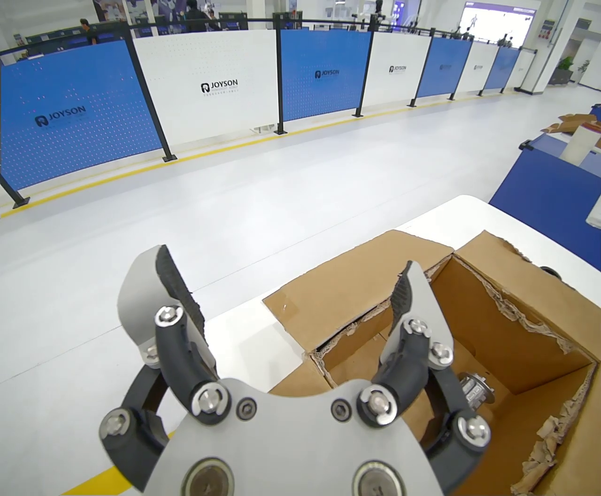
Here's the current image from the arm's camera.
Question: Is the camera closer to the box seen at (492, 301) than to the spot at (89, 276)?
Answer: yes

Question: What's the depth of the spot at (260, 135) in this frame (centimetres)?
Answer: About 288.4 centimetres.

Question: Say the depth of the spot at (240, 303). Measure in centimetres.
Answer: That's 123.1 centimetres.

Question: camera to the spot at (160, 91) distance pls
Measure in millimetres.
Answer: Maybe 1987 millimetres.

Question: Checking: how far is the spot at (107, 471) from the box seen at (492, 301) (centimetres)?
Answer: Estimated: 132.6 centimetres.

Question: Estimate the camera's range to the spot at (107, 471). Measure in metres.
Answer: It's roughly 0.744 metres from the lens.

